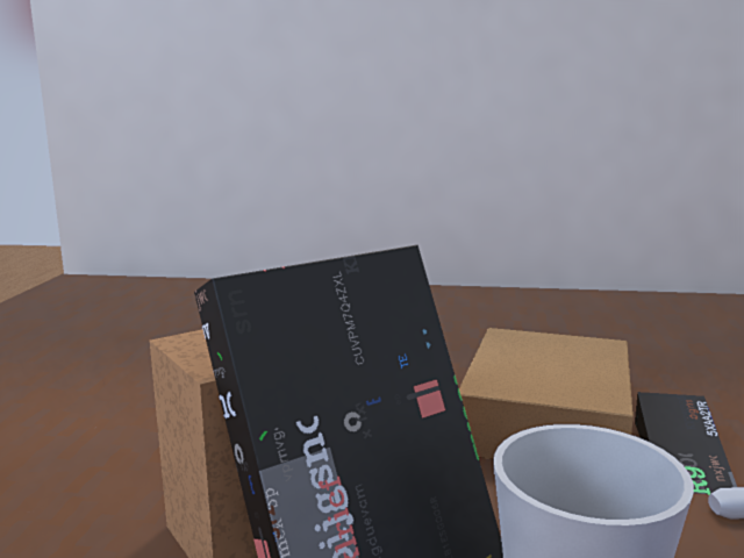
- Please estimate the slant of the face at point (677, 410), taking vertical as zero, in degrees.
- 75 degrees
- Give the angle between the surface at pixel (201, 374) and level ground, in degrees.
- 1 degree
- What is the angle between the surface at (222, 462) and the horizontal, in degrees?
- 90 degrees
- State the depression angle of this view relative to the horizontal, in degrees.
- 15 degrees
